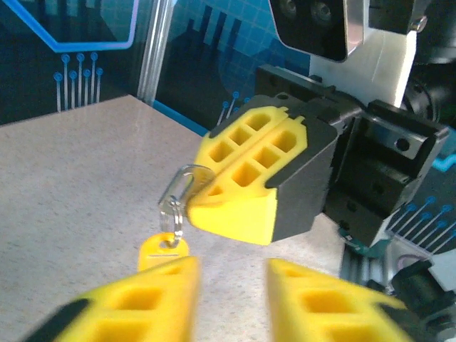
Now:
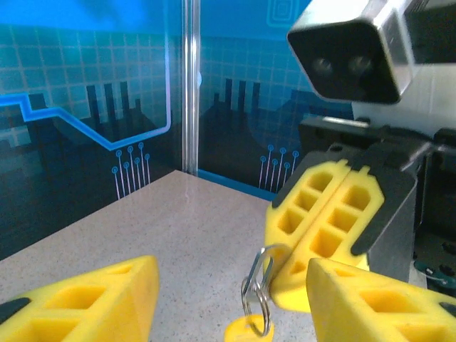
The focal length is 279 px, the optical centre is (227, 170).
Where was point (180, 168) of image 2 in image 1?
[135, 94]
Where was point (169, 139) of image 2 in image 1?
[128, 58]
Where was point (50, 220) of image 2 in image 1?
out of view
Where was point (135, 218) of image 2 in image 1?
[75, 136]
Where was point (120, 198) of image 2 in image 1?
[60, 111]
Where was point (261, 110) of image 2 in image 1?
[235, 52]
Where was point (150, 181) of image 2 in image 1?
[99, 100]
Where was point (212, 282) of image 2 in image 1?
[152, 217]
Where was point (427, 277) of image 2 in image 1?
[345, 242]
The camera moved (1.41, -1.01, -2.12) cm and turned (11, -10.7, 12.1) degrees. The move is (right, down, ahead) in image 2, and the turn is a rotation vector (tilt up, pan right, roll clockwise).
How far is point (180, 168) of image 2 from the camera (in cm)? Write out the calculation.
Same point in image 1: (135, 94)
Lens distortion: small
With the camera's turn undone = (135, 94) rotated by (-11, 10.7, -12.1) degrees = (184, 165)
Parallax in x = 184 - 180 = 4 px, too small to triangulate
Depth ~ 92.9 cm
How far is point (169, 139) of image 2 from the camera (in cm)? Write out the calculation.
Same point in image 1: (128, 58)
Lens distortion: small
With the camera's turn undone = (128, 58) rotated by (-11, 10.7, -12.1) degrees = (173, 136)
Parallax in x = 173 - 169 = 4 px, too small to triangulate
Depth ~ 84.2 cm
